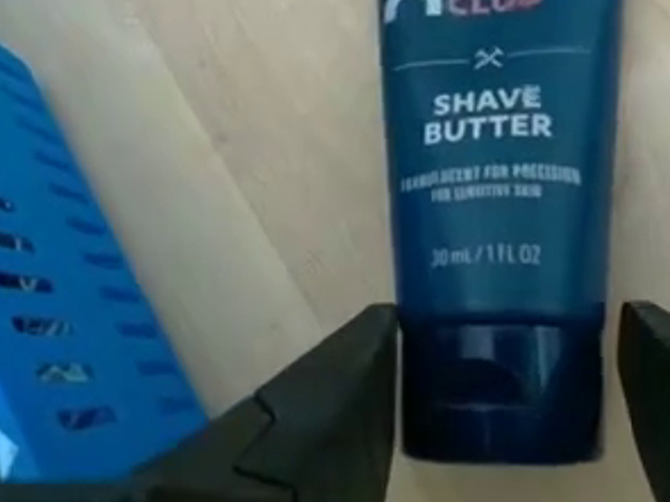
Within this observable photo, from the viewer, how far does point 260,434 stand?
68 mm

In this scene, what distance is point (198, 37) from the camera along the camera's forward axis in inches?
5.65

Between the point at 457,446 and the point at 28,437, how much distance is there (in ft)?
0.166

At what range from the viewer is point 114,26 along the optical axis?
151 millimetres

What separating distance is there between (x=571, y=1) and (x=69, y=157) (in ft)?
0.327

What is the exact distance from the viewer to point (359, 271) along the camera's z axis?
0.128m

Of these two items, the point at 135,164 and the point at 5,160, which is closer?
the point at 5,160

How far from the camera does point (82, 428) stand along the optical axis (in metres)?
0.097

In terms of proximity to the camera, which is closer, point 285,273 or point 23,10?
point 285,273

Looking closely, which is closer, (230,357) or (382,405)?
(382,405)

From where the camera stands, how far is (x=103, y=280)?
0.131 metres

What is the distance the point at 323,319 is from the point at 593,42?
0.065 m

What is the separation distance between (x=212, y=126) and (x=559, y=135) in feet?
0.228

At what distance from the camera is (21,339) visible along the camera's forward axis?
0.313ft

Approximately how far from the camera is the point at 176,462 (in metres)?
0.065

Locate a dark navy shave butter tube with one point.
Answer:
[498,135]

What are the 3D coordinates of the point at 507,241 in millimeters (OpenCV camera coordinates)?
(23, -1, 97)

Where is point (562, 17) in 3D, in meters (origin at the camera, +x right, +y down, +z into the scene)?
(0.033, -0.034, 0.101)
